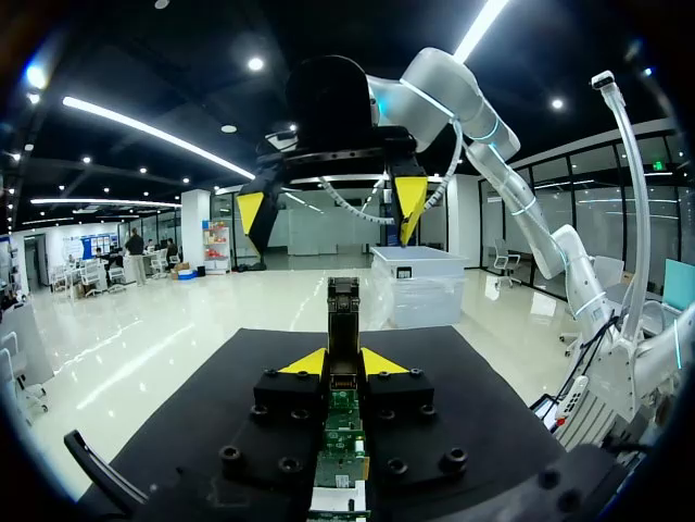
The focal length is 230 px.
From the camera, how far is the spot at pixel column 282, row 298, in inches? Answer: Around 139.2 in.
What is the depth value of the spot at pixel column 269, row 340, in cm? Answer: Around 60.8 cm.
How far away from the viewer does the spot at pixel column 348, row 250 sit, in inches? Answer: Around 226.7 in.
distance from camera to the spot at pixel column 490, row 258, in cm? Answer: Around 499.2 cm.
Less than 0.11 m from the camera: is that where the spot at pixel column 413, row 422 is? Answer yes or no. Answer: Yes.
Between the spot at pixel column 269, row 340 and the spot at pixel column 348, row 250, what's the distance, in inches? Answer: Around 204.1 in.
